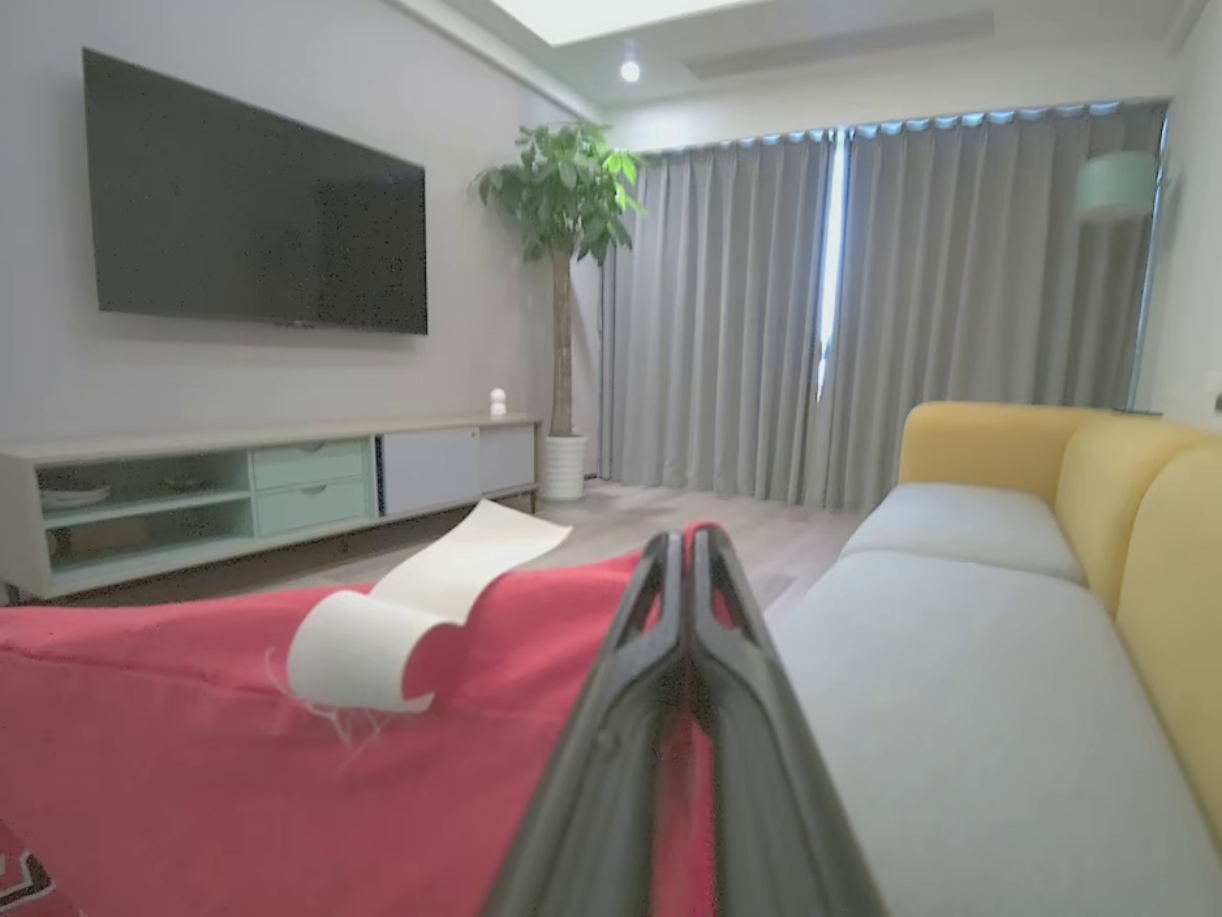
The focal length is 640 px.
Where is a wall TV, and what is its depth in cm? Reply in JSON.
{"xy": [252, 201], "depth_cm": 207.7}
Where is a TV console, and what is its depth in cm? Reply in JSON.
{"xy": [239, 493], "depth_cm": 195.3}
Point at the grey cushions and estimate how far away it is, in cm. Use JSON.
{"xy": [993, 707], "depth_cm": 77.5}
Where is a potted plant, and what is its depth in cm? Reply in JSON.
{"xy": [563, 201], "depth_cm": 315.2}
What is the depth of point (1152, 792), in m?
0.644
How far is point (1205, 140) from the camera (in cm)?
215.4
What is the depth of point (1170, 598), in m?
0.958
